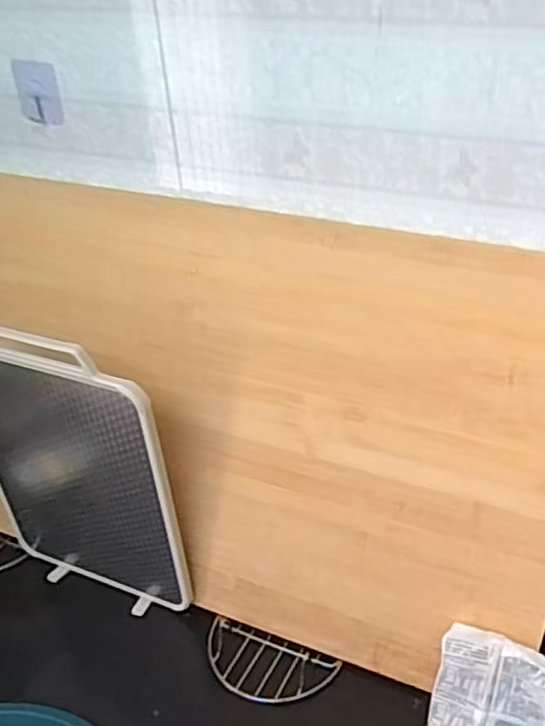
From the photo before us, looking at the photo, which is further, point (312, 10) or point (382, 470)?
point (382, 470)

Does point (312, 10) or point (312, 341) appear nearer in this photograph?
point (312, 10)

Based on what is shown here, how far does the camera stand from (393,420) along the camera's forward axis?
26.43 inches

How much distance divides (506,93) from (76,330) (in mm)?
530

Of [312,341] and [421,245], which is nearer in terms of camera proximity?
[421,245]

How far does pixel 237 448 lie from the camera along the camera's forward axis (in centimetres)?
78.5

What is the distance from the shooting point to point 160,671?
0.829 m

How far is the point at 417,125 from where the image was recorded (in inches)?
23.17

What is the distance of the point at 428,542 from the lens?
0.684 metres

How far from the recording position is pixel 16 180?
83.6cm

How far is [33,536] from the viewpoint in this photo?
3.367 feet

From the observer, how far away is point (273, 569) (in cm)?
80.6

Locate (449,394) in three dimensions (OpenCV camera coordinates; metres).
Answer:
(0.167, 0.031, 0.636)

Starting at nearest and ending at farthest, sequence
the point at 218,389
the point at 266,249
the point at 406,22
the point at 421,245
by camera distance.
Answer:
1. the point at 406,22
2. the point at 421,245
3. the point at 266,249
4. the point at 218,389

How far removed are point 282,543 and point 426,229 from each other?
0.391 m

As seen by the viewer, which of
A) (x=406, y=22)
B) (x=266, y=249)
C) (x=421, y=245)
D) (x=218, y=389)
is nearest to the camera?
(x=406, y=22)

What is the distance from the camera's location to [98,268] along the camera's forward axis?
0.816 meters

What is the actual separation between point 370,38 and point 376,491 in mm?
405

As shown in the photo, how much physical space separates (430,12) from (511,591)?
0.518 m

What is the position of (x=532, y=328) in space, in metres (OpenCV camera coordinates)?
(0.224, -0.028, 0.584)

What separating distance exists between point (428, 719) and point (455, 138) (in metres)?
0.581

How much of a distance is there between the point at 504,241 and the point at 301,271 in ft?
0.609

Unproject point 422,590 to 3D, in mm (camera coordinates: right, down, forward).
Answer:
(162, 247, 708)
